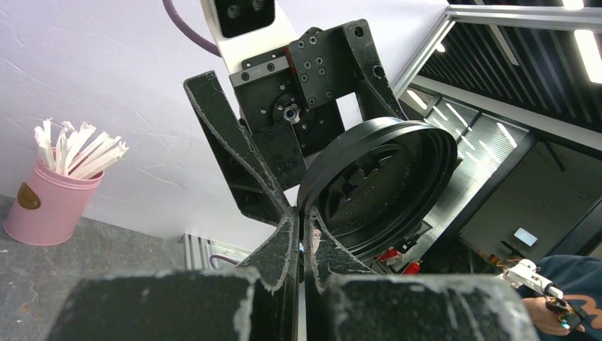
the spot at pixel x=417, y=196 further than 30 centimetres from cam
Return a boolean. false
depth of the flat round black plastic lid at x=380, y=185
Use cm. about 17.1 centimetres
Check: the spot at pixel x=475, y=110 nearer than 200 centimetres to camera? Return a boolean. false
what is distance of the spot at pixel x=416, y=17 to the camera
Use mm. about 823 millimetres
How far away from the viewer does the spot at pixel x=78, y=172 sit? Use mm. about 577 millimetres
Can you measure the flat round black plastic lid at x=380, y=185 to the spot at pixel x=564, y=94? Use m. about 4.062 metres
